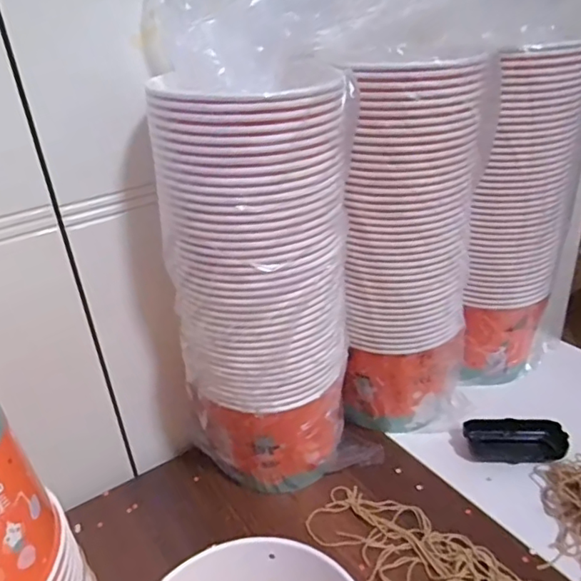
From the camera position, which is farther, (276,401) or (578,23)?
(578,23)

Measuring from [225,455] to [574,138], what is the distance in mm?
528

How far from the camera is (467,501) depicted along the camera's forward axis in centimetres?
58.3

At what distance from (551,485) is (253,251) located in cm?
42.2

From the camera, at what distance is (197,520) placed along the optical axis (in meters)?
0.58

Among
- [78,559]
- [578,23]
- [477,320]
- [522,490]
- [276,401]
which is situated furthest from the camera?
[578,23]

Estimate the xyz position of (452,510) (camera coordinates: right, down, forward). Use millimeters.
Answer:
(173, 234, 573)

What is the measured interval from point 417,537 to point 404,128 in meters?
0.40

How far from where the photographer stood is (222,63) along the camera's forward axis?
1.410ft

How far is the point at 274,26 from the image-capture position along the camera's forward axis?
0.42 metres

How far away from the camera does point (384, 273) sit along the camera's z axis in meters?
0.56

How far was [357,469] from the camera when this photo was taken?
62.8 centimetres

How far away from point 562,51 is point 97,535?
69.6 centimetres

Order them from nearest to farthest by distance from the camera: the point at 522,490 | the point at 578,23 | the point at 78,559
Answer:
the point at 78,559
the point at 522,490
the point at 578,23

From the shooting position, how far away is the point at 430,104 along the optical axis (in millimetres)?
474

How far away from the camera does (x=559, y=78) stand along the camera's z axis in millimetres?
559

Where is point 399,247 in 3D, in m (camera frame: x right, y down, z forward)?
(0.111, -0.044, 0.549)

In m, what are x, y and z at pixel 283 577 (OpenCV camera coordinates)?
(-0.005, 0.215, 0.404)

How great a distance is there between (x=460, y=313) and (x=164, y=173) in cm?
37.2

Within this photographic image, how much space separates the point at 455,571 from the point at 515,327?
0.32 metres

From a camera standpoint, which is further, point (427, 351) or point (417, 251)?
point (427, 351)

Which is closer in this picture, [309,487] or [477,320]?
[309,487]

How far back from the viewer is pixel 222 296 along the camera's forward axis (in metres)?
0.47
